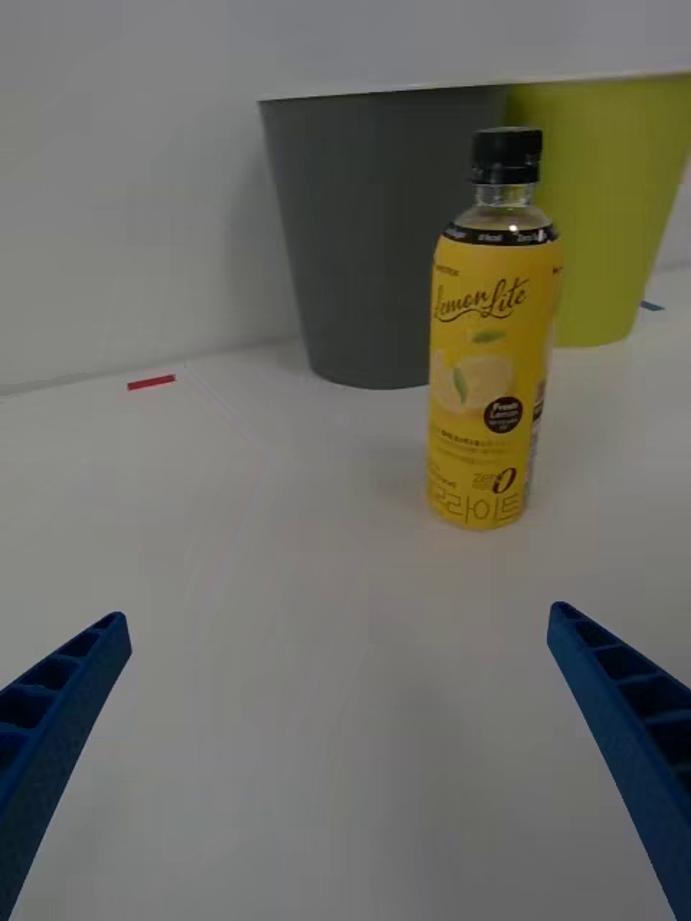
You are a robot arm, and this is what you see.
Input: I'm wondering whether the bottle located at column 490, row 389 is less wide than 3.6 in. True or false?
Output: True.
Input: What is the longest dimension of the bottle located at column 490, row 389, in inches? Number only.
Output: 8.1
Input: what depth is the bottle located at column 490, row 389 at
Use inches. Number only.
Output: 11.3
